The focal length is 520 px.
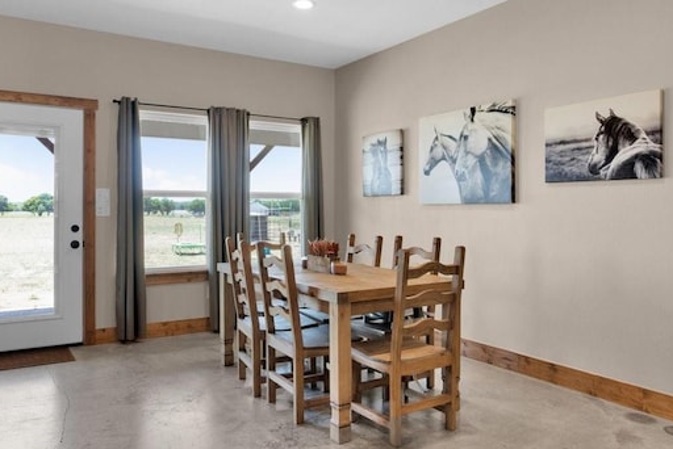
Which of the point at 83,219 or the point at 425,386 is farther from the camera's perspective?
the point at 83,219

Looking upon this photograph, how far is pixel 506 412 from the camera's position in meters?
3.17

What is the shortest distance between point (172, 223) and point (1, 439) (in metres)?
2.63

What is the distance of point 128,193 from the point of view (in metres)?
4.70

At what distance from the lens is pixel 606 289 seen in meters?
3.39

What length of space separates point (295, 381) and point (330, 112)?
372 cm

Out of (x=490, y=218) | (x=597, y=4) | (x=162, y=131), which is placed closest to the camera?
(x=597, y=4)

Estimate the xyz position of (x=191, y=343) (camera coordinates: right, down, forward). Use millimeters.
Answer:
(-1322, 1079, 4758)

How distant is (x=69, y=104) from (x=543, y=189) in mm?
3980

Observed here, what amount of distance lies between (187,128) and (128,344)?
7.02ft

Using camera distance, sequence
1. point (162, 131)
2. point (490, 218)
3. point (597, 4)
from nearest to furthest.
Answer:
point (597, 4), point (490, 218), point (162, 131)

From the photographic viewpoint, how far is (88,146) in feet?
15.1

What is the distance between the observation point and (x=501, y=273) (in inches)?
161

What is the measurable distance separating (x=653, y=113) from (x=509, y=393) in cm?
196

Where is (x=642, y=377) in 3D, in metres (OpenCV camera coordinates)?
(1.85, 0.92, 3.22)

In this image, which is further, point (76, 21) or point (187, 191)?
point (187, 191)

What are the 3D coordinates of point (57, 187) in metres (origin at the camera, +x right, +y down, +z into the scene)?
(-2.43, -0.33, 4.48)

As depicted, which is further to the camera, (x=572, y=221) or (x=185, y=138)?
(x=185, y=138)

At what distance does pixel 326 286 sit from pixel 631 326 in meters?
1.93

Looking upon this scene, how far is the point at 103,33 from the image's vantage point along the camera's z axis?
4.63 m

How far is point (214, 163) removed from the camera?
201 inches

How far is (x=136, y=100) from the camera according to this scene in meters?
4.75

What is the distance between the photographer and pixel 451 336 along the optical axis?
2.90 meters
